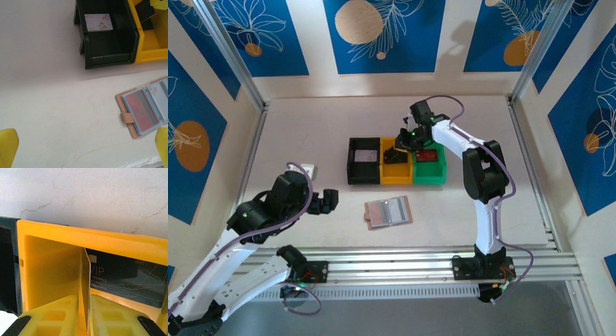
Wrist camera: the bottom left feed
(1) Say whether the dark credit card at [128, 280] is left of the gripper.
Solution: no
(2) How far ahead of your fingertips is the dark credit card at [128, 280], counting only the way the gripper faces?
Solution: around 4.1 centimeters
